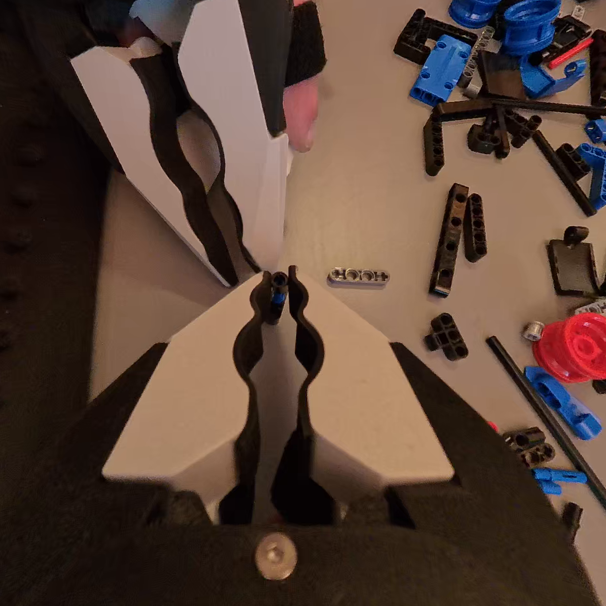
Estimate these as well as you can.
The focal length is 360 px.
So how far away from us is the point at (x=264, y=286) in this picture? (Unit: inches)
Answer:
4.7 inches
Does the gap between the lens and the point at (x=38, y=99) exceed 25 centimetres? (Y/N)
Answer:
N
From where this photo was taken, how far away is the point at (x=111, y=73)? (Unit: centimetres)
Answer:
12.2 centimetres
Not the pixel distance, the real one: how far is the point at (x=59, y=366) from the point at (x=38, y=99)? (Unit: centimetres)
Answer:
13.4 centimetres
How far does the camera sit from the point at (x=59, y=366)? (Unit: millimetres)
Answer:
136 millimetres
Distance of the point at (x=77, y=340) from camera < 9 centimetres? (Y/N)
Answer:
N
